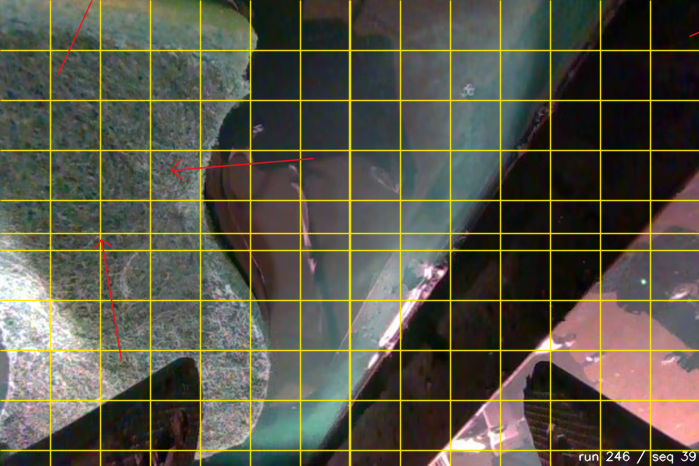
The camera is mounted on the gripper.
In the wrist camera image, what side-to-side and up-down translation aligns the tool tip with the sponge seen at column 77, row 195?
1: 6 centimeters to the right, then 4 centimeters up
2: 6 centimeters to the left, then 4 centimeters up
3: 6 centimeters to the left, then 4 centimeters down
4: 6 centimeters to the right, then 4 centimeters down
2
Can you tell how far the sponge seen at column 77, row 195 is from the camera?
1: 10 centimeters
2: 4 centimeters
1
